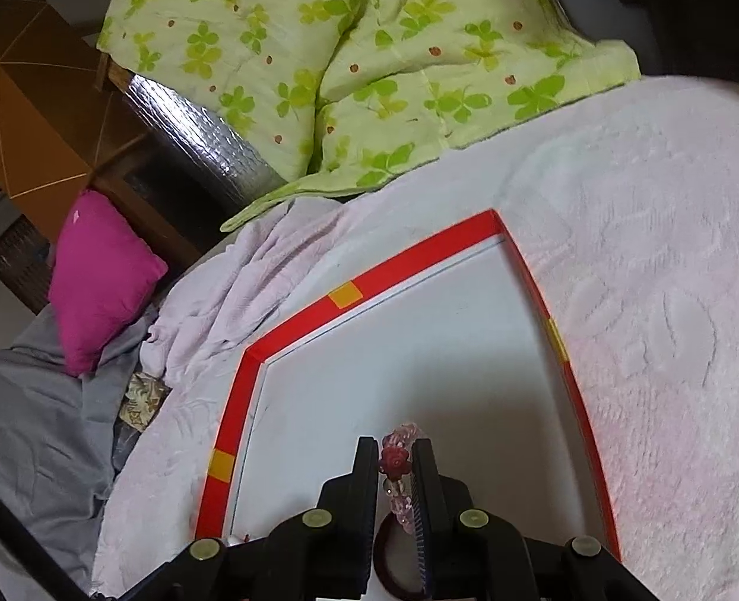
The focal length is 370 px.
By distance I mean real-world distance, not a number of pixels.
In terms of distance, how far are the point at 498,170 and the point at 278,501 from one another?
1.222 feet

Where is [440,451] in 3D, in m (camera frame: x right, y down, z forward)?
(0.036, 0.077, 0.173)

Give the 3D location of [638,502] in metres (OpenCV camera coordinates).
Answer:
(0.109, 0.078, 0.101)

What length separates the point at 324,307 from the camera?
314 millimetres

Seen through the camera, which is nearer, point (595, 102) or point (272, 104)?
point (595, 102)

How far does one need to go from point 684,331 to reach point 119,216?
38.85 inches

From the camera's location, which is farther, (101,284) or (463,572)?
(101,284)

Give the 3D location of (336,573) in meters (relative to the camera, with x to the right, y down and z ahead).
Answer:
(-0.008, 0.057, 0.061)

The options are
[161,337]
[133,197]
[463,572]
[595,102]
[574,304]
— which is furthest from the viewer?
[133,197]

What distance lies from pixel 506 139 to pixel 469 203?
0.148 metres

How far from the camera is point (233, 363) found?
1.481 feet

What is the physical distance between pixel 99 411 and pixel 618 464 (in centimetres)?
80.2

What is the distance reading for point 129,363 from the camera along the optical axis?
0.634 m

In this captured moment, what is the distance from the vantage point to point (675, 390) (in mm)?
119

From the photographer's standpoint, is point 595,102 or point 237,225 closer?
point 595,102

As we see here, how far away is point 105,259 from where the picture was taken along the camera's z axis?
0.661m

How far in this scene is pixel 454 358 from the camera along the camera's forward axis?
8.30 inches

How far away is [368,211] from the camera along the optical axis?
0.495m

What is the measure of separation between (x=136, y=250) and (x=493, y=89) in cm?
76.8

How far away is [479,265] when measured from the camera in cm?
25.0

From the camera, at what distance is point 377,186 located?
1.784 feet

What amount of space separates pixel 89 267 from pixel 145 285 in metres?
0.164

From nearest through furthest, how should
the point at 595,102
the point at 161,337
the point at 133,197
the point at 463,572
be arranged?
the point at 463,572 < the point at 595,102 < the point at 161,337 < the point at 133,197
